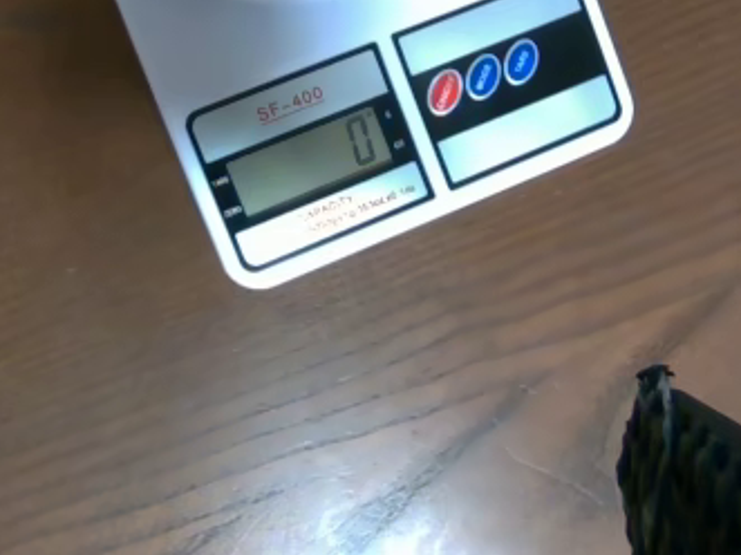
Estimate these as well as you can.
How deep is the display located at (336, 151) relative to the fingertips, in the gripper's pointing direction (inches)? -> 5.8
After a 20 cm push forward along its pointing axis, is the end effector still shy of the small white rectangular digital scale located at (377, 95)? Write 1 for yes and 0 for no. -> 0
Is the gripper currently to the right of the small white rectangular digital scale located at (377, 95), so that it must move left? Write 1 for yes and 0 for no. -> 0
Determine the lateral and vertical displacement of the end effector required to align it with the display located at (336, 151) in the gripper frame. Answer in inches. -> right: 0.4, then down: 1.1
